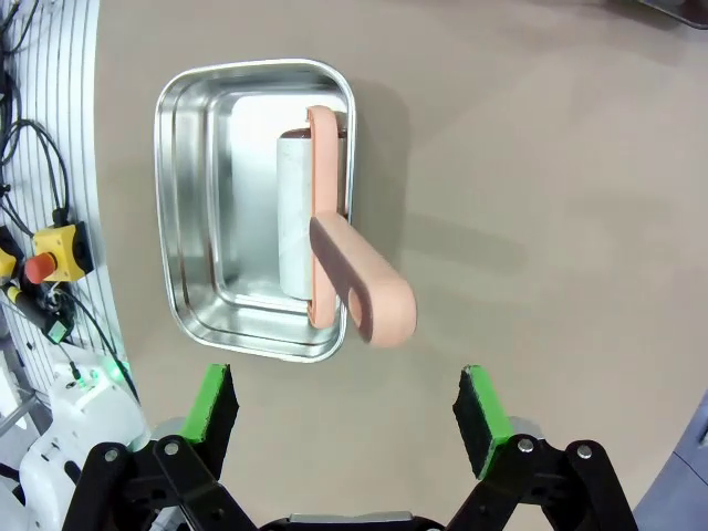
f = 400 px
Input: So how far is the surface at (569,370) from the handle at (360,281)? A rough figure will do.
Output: about 0.25 m
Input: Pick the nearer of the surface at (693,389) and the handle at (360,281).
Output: the handle at (360,281)
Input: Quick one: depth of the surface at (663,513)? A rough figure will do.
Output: about 1.33 m
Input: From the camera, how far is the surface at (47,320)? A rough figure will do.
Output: about 0.51 m
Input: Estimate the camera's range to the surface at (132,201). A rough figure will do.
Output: about 0.30 m
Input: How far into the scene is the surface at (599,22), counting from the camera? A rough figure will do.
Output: about 0.20 m
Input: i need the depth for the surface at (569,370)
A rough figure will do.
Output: about 0.29 m
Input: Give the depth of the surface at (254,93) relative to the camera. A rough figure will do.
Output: about 0.25 m
